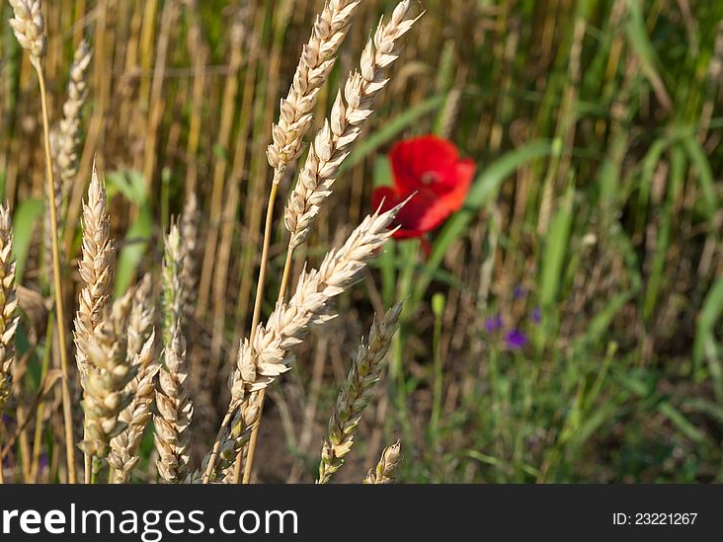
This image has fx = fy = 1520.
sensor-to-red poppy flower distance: 625 mm
